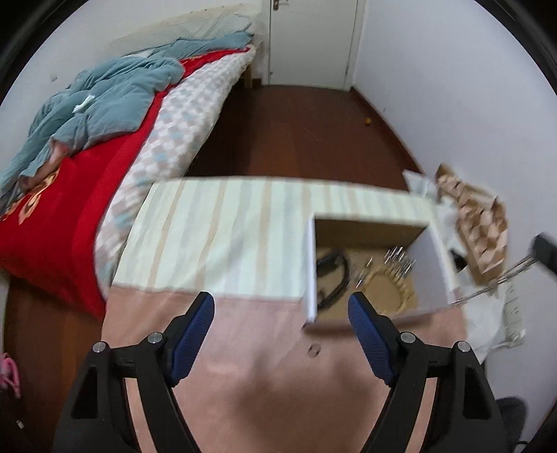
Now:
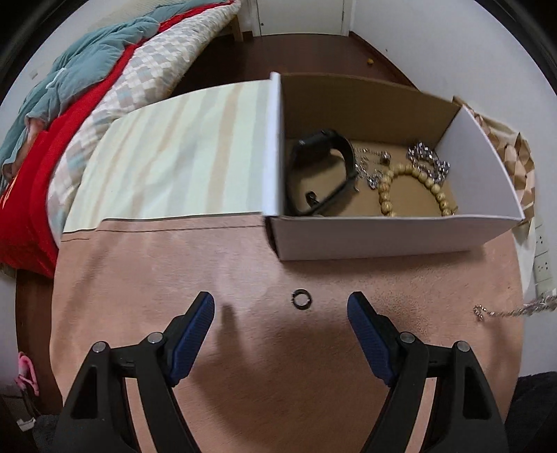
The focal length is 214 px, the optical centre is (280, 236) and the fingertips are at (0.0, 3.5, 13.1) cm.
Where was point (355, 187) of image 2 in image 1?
[347, 285]
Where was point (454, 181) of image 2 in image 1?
[415, 274]
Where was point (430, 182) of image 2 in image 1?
[395, 279]
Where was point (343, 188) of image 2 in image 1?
[341, 289]
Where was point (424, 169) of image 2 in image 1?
[393, 270]
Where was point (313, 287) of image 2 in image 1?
[322, 345]
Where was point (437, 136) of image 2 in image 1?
[408, 242]
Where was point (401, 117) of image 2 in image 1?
[383, 236]
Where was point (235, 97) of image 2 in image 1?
[268, 201]
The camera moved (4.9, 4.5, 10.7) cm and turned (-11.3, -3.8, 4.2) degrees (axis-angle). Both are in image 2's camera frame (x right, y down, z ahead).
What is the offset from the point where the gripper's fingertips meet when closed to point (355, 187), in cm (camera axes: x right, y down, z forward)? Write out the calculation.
Same point in image 1: (347, 285)
Lens distortion: too large to triangulate
Depth by eye ~ 16.4 cm
Right of the camera ~ 6.2 cm
Down from the camera ~ -4.0 cm
From the fingertips = (right, down, depth) - fingertips = (6.2, -4.0, 16.4) - (0.0, 3.5, 13.1) = (6.2, -7.5, 3.3) cm
If I closed now, would that point be between the fingertips? no
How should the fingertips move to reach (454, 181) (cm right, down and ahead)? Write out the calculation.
Same point in image 1: (415, 274)
Lens distortion: too large to triangulate
Depth by eye ~ 15.4 cm
Right of the camera ~ 17.3 cm
Down from the camera ~ -5.5 cm
From the fingertips = (right, down, depth) - fingertips = (17.3, -5.5, 15.4) - (0.0, 3.5, 13.1) = (17.3, -9.0, 2.3) cm
If I closed now, would that point be between the fingertips? no
